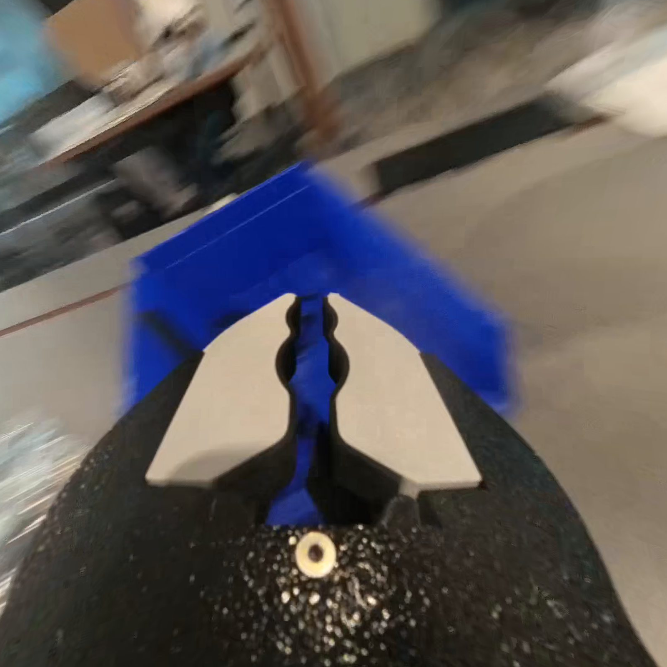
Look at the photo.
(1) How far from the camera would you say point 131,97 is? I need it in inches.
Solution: 60 inches
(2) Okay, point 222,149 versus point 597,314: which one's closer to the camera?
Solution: point 597,314
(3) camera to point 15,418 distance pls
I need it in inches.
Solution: 16 inches
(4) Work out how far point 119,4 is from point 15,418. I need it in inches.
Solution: 63 inches
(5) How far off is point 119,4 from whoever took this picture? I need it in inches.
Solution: 46 inches
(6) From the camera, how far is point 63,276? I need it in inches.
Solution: 26 inches
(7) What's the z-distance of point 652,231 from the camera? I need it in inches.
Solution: 11 inches
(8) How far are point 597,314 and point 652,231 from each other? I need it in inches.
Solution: 4 inches
